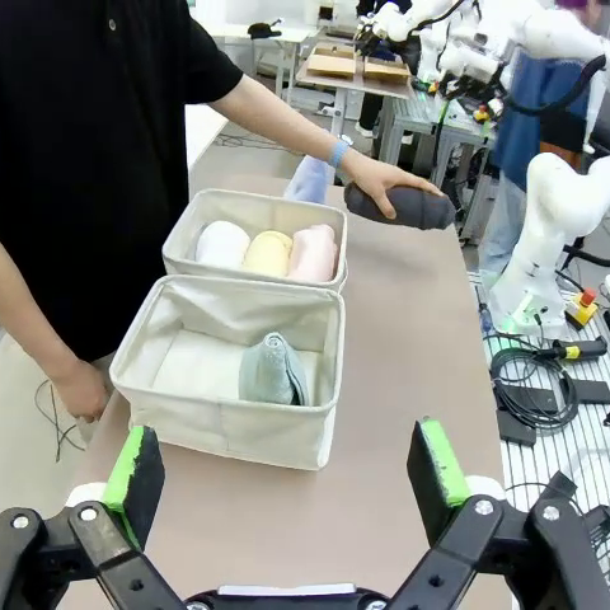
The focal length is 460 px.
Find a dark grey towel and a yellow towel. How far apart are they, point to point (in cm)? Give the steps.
Dark grey towel: at (423, 210), depth: about 83.2 cm
Yellow towel: at (268, 253), depth: about 79.7 cm
Difference across the image: about 30.9 cm
Depth difference = 83.2 - 79.7 = 3.5 cm
Total distance = sqrt(difference across the image^2 + depth difference^2) = sqrt(30.9^2 + 3.5^2) = 31.1 cm
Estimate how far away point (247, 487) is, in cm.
56.9
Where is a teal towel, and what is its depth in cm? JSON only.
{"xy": [271, 371], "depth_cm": 50.7}
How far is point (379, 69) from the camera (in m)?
2.351
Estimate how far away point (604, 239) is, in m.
2.700
